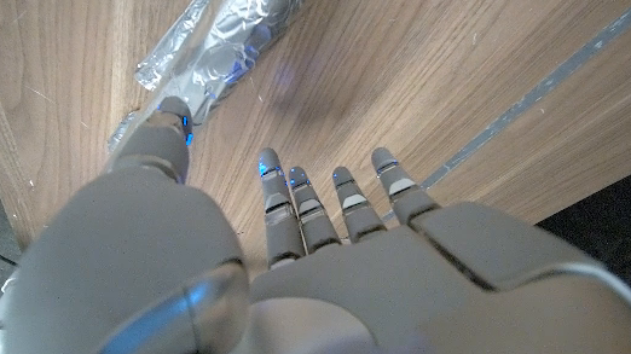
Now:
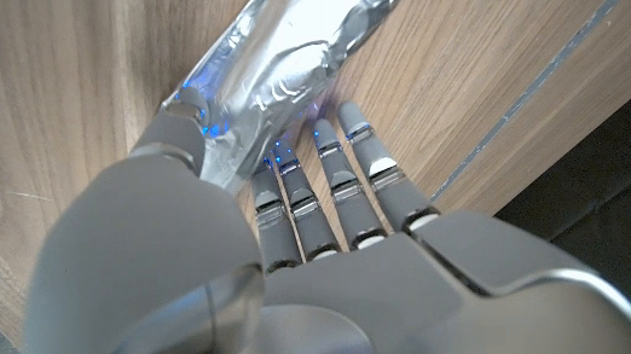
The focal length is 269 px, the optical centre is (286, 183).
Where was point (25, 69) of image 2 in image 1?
[53, 8]
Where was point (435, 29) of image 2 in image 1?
[364, 67]
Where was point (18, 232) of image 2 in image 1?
[27, 118]
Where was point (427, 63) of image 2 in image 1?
[359, 93]
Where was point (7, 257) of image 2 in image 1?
[16, 135]
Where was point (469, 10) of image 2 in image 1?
[393, 60]
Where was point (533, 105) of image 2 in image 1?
[475, 165]
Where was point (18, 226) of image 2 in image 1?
[28, 114]
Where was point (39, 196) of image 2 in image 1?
[46, 96]
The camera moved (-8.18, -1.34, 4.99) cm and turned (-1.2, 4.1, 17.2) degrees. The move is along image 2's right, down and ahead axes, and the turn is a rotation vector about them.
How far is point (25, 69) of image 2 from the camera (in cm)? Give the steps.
Same point in image 1: (53, 8)
Lens distortion: small, but non-square pixels can throw off triangulation
Depth ≈ 11.8 cm
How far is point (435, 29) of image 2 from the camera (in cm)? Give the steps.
Same point in image 1: (364, 67)
Lens distortion: small, but non-square pixels can throw off triangulation
Depth ≈ 18.3 cm
